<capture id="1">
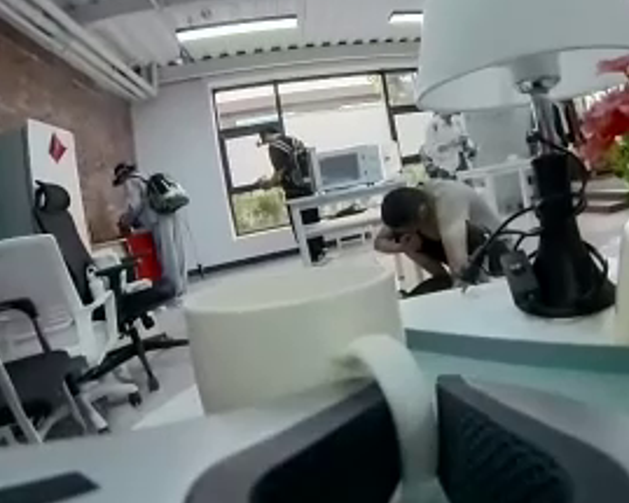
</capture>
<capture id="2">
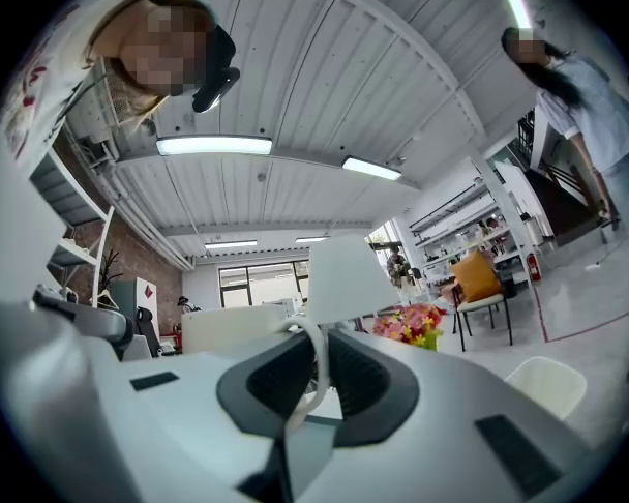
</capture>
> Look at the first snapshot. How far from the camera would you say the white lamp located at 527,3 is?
0.16 m
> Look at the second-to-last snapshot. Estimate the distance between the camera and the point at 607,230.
2.59 m
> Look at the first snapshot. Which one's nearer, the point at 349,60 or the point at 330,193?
the point at 330,193
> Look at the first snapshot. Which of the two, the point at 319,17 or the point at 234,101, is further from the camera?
the point at 234,101
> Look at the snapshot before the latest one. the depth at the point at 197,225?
5.14 m
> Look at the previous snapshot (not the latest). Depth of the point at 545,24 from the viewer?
0.16 m
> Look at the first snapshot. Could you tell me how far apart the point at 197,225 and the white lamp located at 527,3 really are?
5.29 m
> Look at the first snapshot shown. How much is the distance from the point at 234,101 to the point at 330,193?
3.43 m
